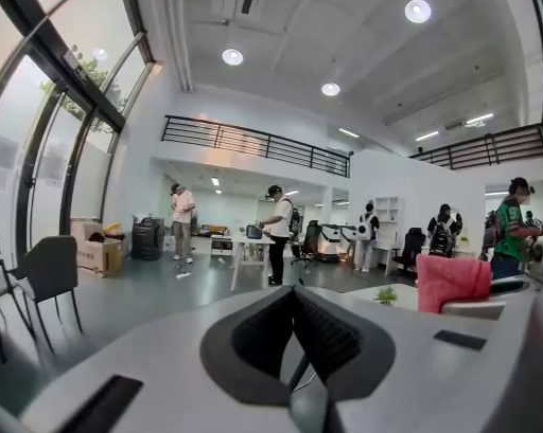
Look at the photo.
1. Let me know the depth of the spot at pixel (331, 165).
14.6 feet
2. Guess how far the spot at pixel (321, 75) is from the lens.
11.0 feet
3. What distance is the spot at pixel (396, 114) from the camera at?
13.1 feet
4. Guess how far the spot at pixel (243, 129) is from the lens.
12.4 feet
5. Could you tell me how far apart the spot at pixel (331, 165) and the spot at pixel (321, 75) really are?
8.7 feet
